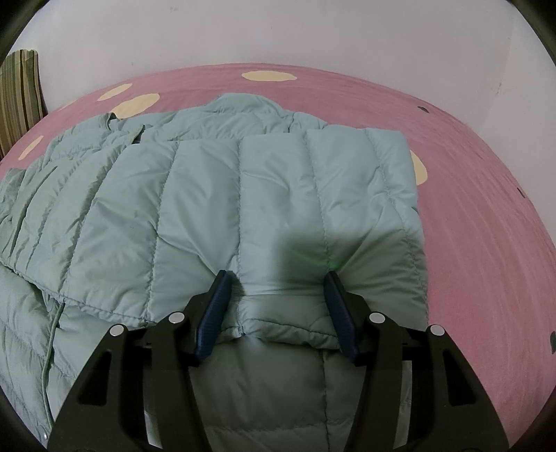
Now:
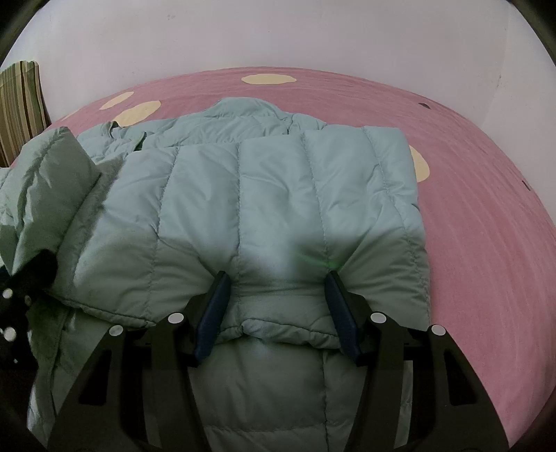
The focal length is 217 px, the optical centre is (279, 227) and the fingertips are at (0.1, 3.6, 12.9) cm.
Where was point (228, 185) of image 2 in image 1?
[229, 182]
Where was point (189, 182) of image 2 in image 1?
[190, 178]
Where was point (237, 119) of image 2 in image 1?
[238, 115]
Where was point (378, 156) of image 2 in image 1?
[379, 159]
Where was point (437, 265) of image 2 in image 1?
[433, 268]
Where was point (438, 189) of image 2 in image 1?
[435, 193]
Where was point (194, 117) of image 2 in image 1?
[194, 111]
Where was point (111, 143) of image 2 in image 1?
[108, 135]
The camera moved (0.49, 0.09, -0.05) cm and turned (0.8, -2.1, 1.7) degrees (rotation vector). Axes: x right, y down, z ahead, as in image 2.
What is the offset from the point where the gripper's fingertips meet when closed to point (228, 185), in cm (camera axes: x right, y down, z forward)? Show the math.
Same point in image 1: (229, 182)
Lens distortion: small
Corrected for the turn = (229, 182) rotated by (-0.8, 2.1, -1.7) degrees = (236, 187)
Parallax in x = 236 − 228 = 8 px, too small to triangulate
Depth by eye ≈ 13.2 cm
Right of the camera = (x − centre x) × depth ÷ focal length = (228 − 279) × 13.2 ÷ 217 = -3.1 cm
Down from the camera = (y − centre y) × depth ÷ focal length = (185 − 227) × 13.2 ÷ 217 = -2.6 cm
Offset = (right, down, depth) − fingertips = (-3.1, -2.6, 13.2) − (0.1, 3.6, 12.9) = (-3.2, -6.2, 0.3) cm
Between the fingers? no
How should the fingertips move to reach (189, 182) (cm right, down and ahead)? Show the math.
Same point in image 1: (190, 178)
Lens distortion: small
Corrected for the turn = (190, 178) rotated by (-0.8, 2.1, -1.7) degrees = (198, 184)
Parallax in x = 198 − 189 = 9 px, too small to triangulate
Depth by eye ≈ 13.1 cm
Right of the camera ≈ -5.8 cm
Down from the camera ≈ -3.0 cm
Offset = (right, down, depth) − fingertips = (-5.8, -3.0, 13.1) − (0.1, 3.6, 12.9) = (-5.9, -6.6, 0.2) cm
Between the fingers? no
